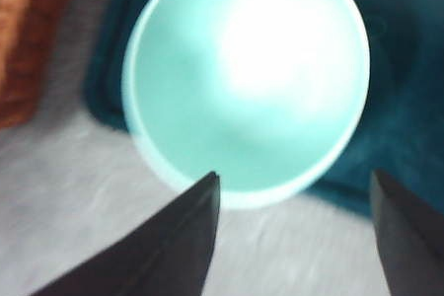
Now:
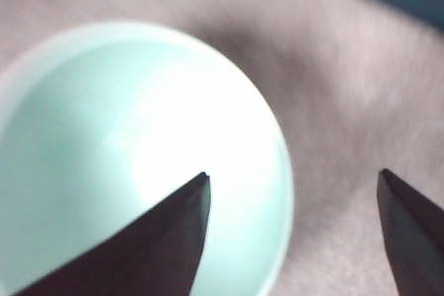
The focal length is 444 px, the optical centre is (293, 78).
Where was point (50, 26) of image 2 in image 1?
[48, 248]
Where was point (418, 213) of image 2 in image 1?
on the gripper
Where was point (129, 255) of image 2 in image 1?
on the gripper
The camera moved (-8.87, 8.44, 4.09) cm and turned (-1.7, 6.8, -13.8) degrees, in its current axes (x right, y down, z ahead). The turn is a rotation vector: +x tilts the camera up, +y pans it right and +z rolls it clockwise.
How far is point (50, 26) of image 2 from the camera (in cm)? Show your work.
Same point in image 1: (48, 248)
Lens distortion: small
Without the rotation = (48, 248) rotated by (1.7, -6.8, 13.8) degrees = (-58, 172)
Shift in y = 172 - 26 = 146 px
Pixels from centre = 172 - 78 = 94 px
Depth = (focal length * move down - pixels from centre * move ahead) / shift = (444 * 8.44 - 94 * 4.09) / 146 = (3747.36 - 384.46) / 146 = 3362.9 / 146 = 23.0 cm
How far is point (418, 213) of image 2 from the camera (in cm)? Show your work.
Same point in image 1: it moves with the camera, so can't triangulate
Estimated depth: about 9.4 cm
